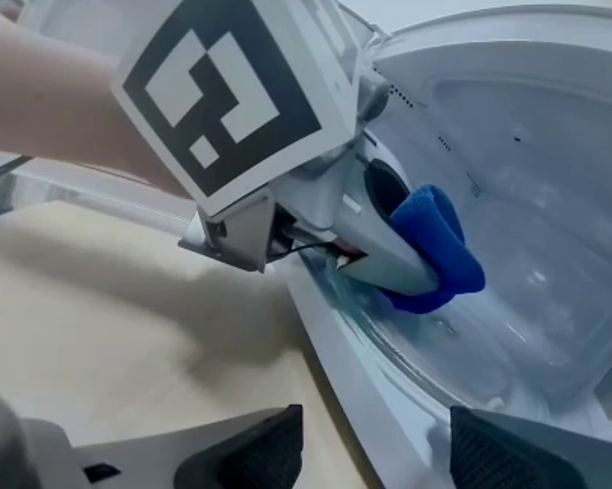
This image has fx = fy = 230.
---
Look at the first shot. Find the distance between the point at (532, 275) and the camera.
204 mm.
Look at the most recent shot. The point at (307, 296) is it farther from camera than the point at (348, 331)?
Yes.
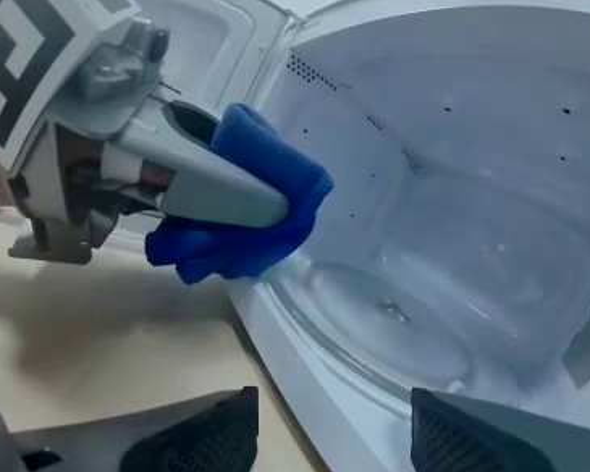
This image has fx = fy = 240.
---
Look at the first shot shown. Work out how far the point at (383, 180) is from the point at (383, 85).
59 mm.
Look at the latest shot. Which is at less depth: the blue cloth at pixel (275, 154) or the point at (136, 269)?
The blue cloth at pixel (275, 154).
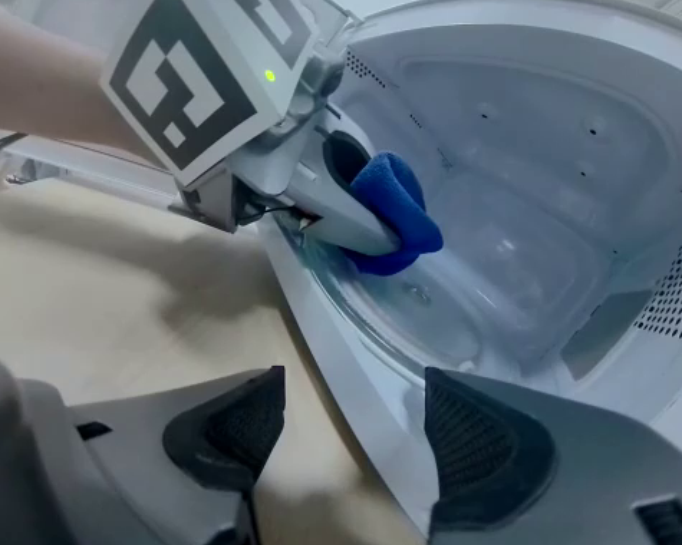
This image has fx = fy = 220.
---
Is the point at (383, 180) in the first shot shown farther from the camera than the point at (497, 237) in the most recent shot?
No.
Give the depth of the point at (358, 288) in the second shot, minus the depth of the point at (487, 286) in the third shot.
-54 mm.
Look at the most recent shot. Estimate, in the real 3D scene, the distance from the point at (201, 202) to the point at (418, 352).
162 mm.
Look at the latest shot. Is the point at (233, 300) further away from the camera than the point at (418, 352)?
Yes.
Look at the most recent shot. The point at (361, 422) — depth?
101 mm.
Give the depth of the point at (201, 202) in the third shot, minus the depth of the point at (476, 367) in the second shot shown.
-45 mm.
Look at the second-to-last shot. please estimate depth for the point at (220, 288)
226 mm.
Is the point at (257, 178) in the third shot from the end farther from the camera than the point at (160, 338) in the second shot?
No.
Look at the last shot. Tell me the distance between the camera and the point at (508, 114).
143 mm.
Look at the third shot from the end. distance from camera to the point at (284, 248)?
145 mm.
